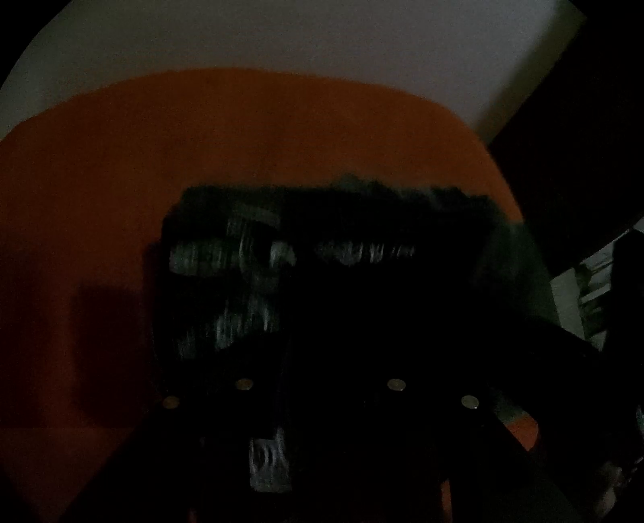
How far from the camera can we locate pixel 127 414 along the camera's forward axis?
0.124m

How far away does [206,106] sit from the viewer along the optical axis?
0.243 m

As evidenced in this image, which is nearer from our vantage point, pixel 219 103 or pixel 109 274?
pixel 109 274

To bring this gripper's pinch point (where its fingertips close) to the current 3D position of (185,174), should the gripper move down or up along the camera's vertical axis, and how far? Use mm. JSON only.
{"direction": "up", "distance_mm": 133}

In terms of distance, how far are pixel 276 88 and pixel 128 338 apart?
35.9 centimetres

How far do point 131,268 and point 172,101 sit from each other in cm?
25.1

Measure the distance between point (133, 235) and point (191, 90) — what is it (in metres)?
0.249

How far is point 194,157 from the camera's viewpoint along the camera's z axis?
0.211 m

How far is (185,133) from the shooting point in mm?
221

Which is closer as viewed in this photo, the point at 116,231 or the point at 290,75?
the point at 116,231

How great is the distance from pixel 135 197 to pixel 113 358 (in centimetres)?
14.9

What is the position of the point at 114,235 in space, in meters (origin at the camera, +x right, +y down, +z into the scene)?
(-0.187, -0.037, 0.167)

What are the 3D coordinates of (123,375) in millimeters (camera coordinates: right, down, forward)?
(-150, 77, 134)

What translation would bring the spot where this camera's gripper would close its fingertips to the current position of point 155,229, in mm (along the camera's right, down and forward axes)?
(-141, -75, 49)

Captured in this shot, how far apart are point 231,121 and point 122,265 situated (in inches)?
7.88

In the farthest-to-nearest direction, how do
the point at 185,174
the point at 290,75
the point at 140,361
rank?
the point at 290,75 > the point at 185,174 > the point at 140,361

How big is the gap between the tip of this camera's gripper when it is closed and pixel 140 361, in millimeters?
137

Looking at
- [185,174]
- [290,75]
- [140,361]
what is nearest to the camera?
[140,361]

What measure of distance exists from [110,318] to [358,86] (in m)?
0.473

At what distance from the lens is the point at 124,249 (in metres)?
0.166

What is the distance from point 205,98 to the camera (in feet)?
0.818

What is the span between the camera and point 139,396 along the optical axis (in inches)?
5.23

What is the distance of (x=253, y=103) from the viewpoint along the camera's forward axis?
0.260 metres

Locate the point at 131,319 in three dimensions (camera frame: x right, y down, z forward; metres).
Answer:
(-0.146, 0.034, 0.151)

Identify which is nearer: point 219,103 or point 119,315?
point 119,315

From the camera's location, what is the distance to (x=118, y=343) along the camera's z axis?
5.57 inches
